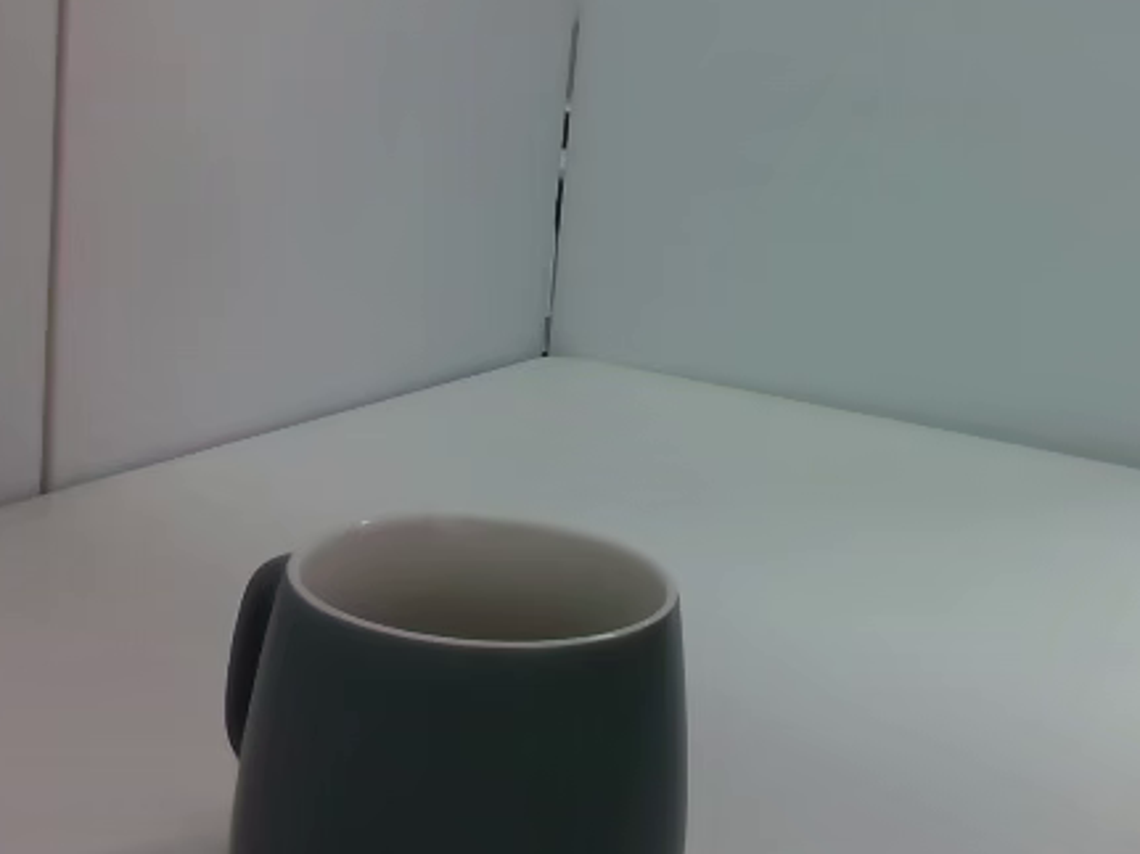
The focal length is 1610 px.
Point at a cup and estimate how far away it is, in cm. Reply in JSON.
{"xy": [456, 694], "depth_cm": 28.9}
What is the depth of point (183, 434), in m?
0.695
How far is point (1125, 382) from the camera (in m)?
0.865
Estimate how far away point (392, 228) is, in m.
0.814
